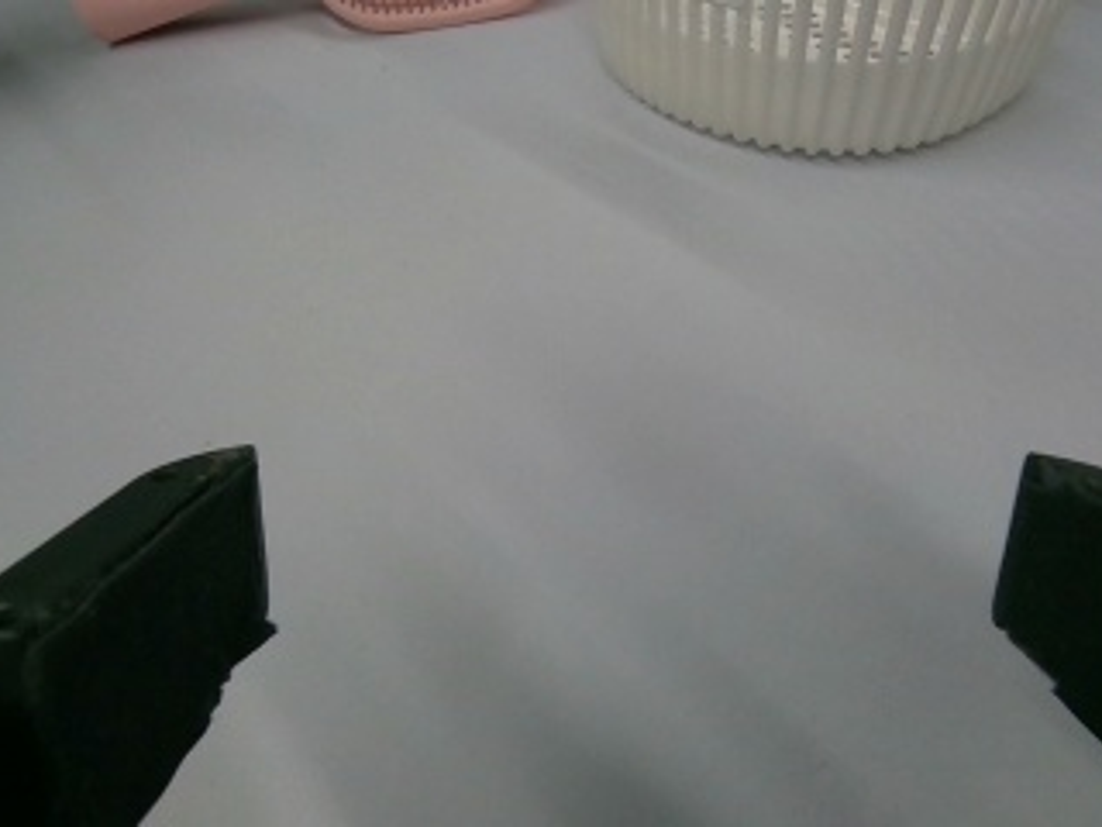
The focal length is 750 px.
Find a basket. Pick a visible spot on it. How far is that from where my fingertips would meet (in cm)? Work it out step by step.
Where the fingertips would meet: pixel (612, 456), depth ≈ 11.2 cm
Basket: pixel (814, 77), depth ≈ 20.5 cm
Forward = object depth − fingertip depth = 20.5 − 11.2 = 9.3 cm
Right of the fingertips ≈ 6.3 cm
Down from the fingertips ≈ -9.9 cm
Total distance = √(forward² + right² + down²) = √(9.3² + 6.3² + (-9.9)²) = 15.0 cm
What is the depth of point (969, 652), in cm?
13.4
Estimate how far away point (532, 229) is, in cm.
22.4
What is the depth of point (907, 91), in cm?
20.5
